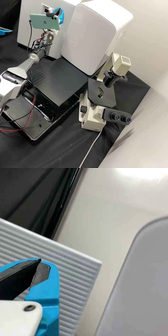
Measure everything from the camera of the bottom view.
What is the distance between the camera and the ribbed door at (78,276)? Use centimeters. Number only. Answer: 27.2
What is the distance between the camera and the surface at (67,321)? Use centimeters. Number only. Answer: 28.3
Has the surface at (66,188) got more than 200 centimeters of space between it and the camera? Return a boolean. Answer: false
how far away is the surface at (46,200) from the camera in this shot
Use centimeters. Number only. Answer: 92.2
